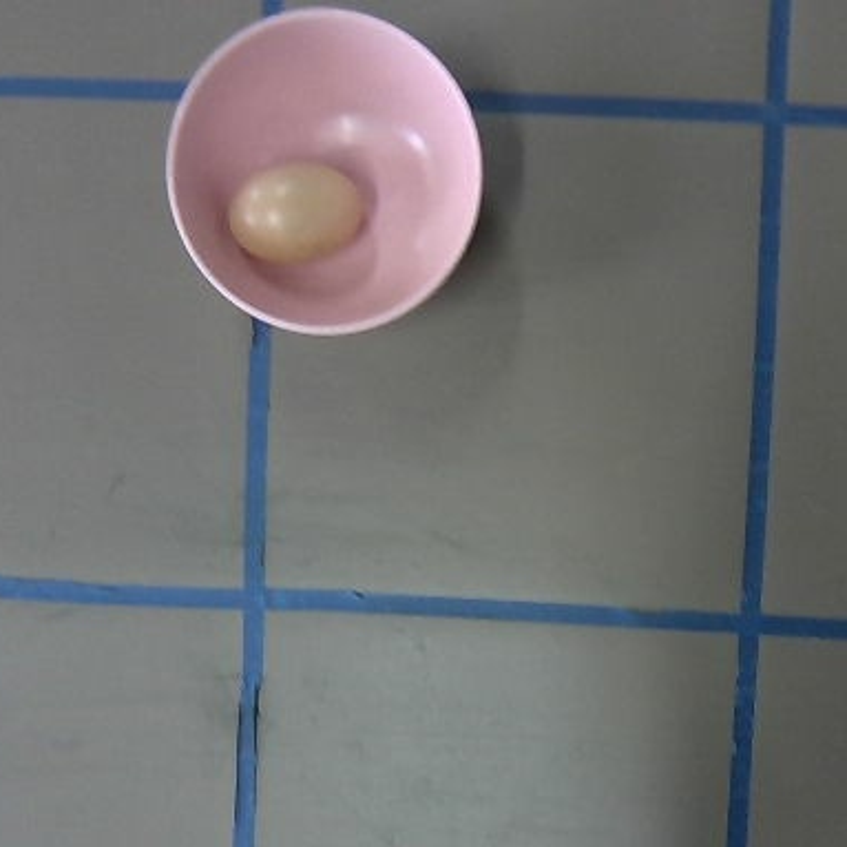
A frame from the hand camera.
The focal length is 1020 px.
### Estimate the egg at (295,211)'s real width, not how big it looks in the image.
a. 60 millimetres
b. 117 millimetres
a

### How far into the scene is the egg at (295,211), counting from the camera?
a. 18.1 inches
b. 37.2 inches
a

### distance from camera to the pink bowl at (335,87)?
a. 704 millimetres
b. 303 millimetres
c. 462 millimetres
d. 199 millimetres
c

